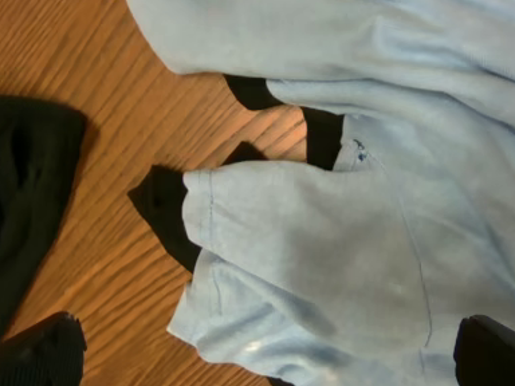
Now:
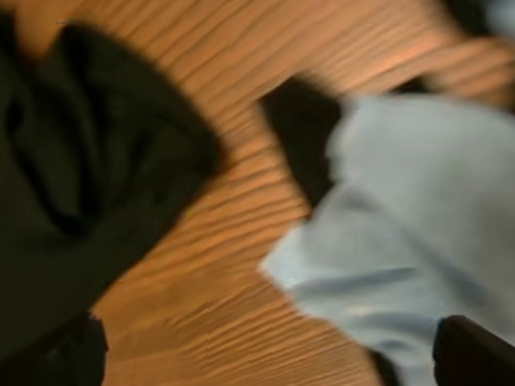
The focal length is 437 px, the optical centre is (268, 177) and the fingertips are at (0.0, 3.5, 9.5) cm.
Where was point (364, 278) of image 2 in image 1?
[245, 317]
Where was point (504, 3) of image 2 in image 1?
[264, 84]
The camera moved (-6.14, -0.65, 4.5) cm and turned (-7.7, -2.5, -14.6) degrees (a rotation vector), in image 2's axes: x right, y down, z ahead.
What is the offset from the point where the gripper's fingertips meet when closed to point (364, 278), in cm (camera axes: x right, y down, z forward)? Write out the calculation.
In image 1: (245, 317)
Lens distortion: small
Corrected for the turn = (245, 317) rotated by (7.7, 2.5, 14.6) degrees = (238, 247)
Parallax in x = 238 - 364 = -126 px
Pixels from centre = 238 - 268 = -30 px
Depth = (focal length * move right - pixels from centre * move ahead) / parallax = (437 * (-6.14) - (-30) * 4.5) / (-126) = (-2683.18 - (-135)) / (-126) = -2548.18 / (-126) = 20.2 cm
Right of the camera = (x - centre x) * depth / focal length = (364 - 268) * 20.2 / 437 = 4.4 cm
Down from the camera = (y - centre y) * depth / focal length = (278 - 177) * 20.2 / 437 = 4.7 cm
Offset = (right, down, depth) - fingertips = (4.4, 4.7, 20.2) - (0.0, 3.5, 9.5) = (4.4, 1.2, 10.7) cm
If I closed now, would that point be between the fingertips? no
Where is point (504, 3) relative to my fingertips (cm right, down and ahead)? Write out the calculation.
In image 1: (264, 84)
Lens distortion: small
Corrected for the turn = (264, 84) rotated by (7.7, 2.5, 14.6) degrees = (315, 25)
Parallax in x = 315 - 504 = -189 px
Pixels from centre = 315 - 268 = 47 px
Depth = (focal length * move right - pixels from centre * move ahead) / parallax = (437 * (-6.14) - 47 * 4.5) / (-189) = (-2683.18 - 211.5) / (-189) = -2894.68 / (-189) = 15.3 cm
Right of the camera: about 8.4 cm
Down from the camera: about -6.2 cm
Offset = (right, down, depth) - fingertips = (8.4, -6.2, 15.3) - (0.0, 3.5, 9.5) = (8.4, -9.7, 5.8) cm
If I closed now, would that point be between the fingertips? no
